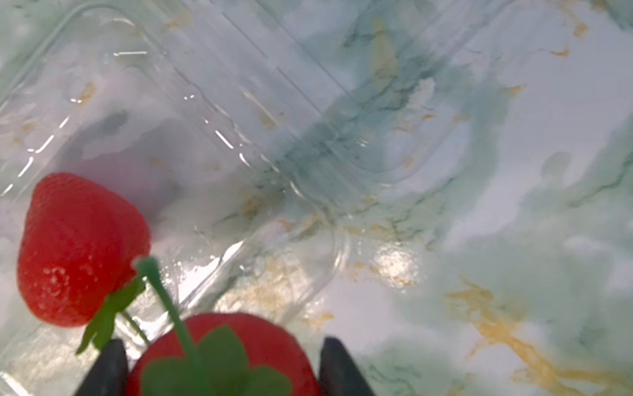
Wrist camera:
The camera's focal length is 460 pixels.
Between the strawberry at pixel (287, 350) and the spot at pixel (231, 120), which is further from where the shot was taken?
The spot at pixel (231, 120).
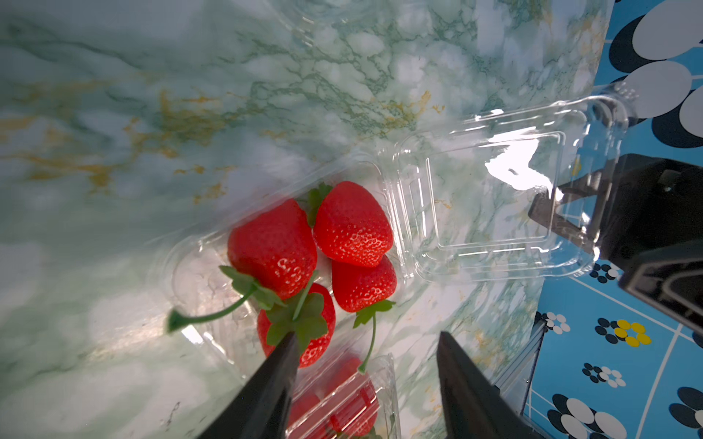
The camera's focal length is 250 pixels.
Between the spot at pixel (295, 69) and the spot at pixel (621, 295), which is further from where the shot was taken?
The spot at pixel (621, 295).
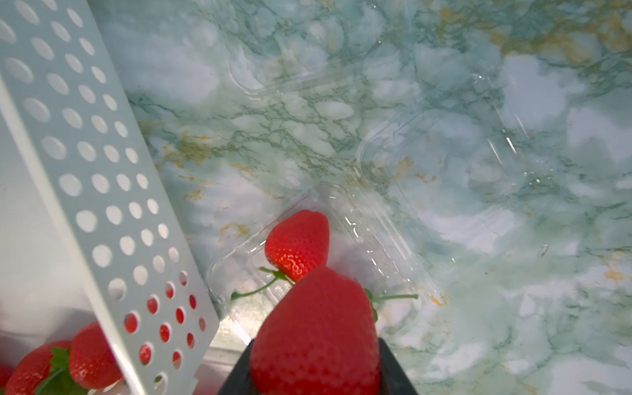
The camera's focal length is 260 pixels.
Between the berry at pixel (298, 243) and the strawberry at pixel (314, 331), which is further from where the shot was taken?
The berry.
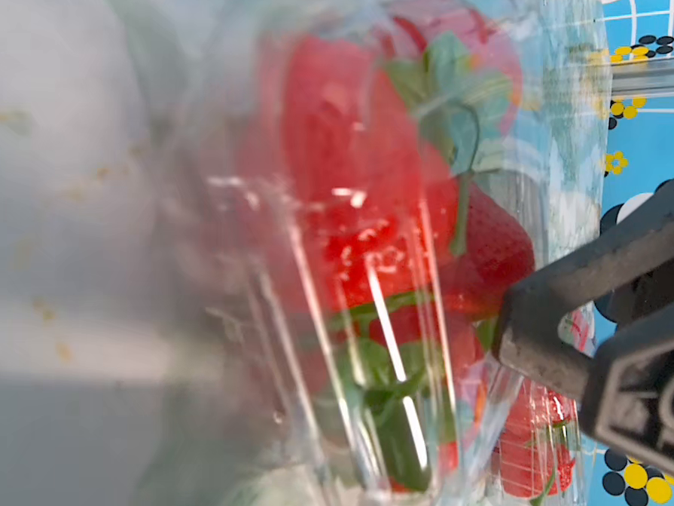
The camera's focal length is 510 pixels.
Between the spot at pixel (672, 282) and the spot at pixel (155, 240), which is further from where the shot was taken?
The spot at pixel (672, 282).
